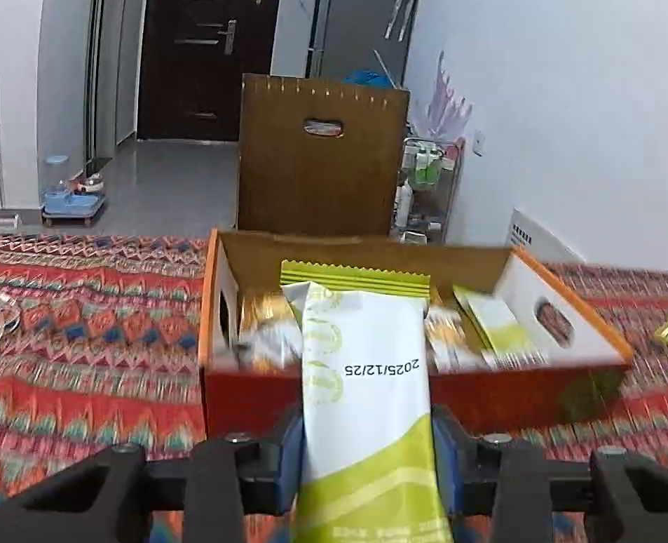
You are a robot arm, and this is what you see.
### How far is it from the red cardboard box seen at 504,395 over to the brown carton seen at 321,149? (in centimetres) Just the number.
92.4

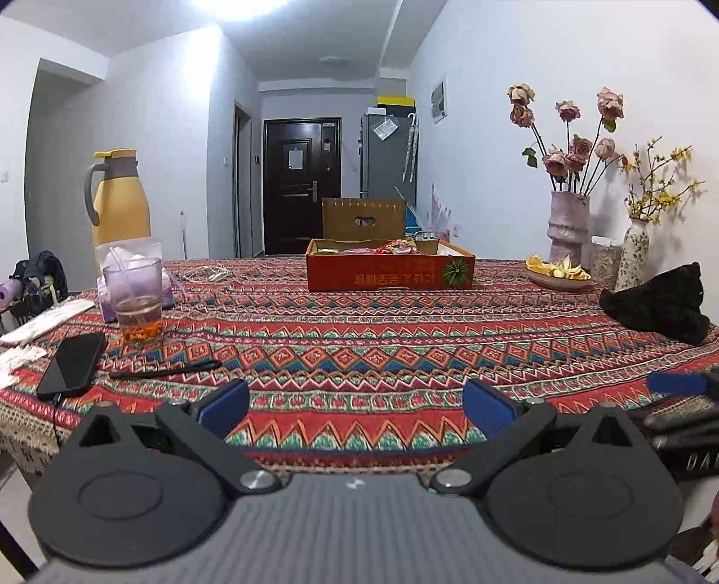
### How far is it from the wooden chair seen at 364,218 over to the shallow red cardboard box seen at 390,271? (in centimetres) Just the number.
95.0

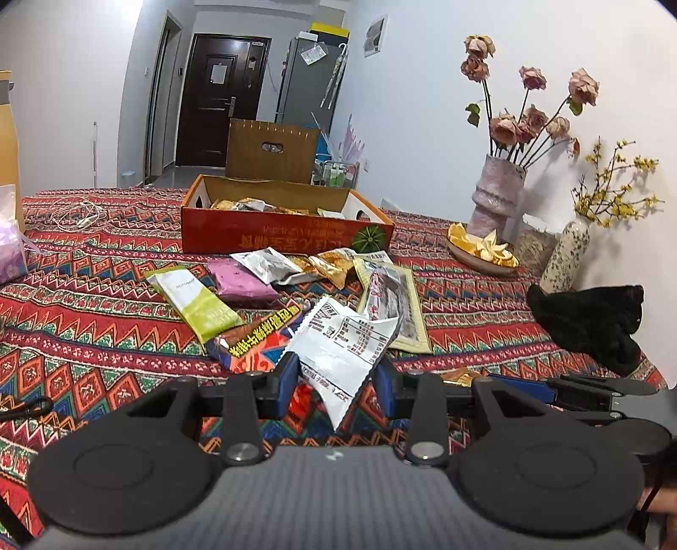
### How far is it from the spot at pixel 543,191 over to the white crinkly packet seen at 342,343? (in centimetres) Just the number.
85.3

